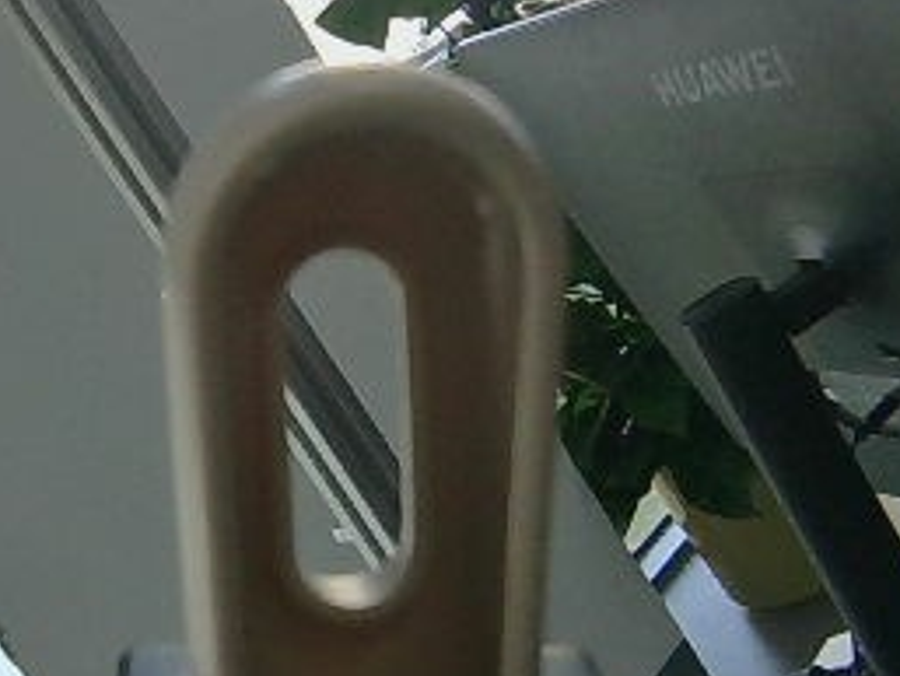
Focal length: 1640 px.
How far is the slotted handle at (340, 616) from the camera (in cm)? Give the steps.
Physical size ≈ 2.9 cm
Opposite edges: (187, 616), (541, 616)
Size in pixels = 541 - 187 = 354 px
Distance from the camera = focal length × physical size / size in pixels = 1640 × 2.9 / 354 = 13.4 cm
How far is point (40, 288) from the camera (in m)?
1.92
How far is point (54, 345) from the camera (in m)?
1.92
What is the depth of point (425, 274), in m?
0.12
